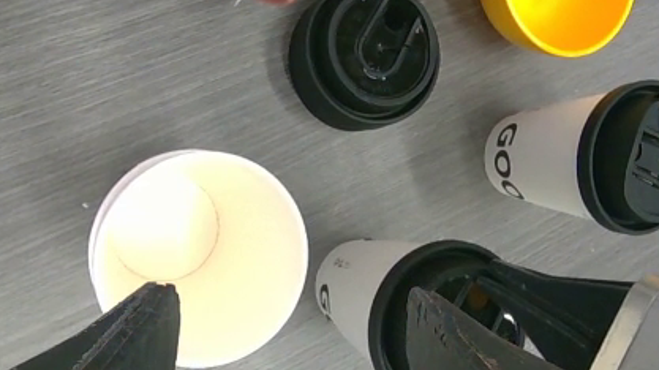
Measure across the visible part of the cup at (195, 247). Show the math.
Actual size ≈ 8.9 cm
Edge pixels: (114, 188), (288, 315)
Size in pixels = sqrt((288 - 114)^2 + (315 - 188)^2) = 215 px
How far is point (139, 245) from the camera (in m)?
0.35
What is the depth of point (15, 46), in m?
0.33
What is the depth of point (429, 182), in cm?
43.4
